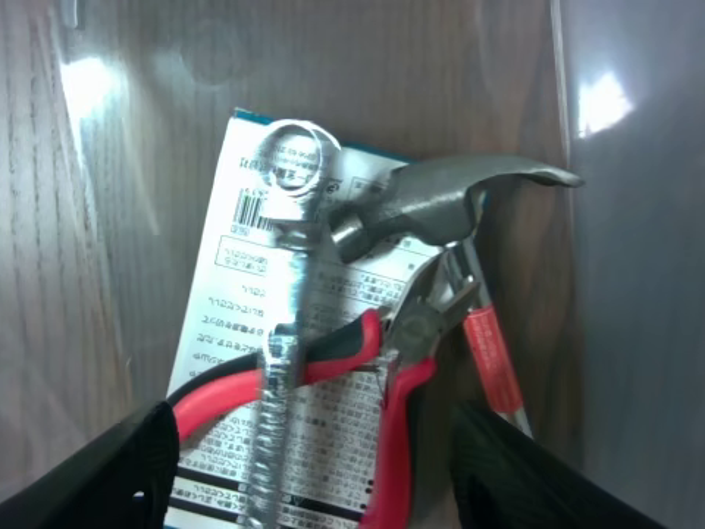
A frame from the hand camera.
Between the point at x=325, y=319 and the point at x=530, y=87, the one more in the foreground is the point at x=325, y=319.
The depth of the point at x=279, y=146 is five inches.
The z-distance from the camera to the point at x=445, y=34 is six inches.
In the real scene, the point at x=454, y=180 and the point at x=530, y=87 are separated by two inches, point to point.
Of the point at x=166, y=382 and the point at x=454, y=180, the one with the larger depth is the point at x=166, y=382.
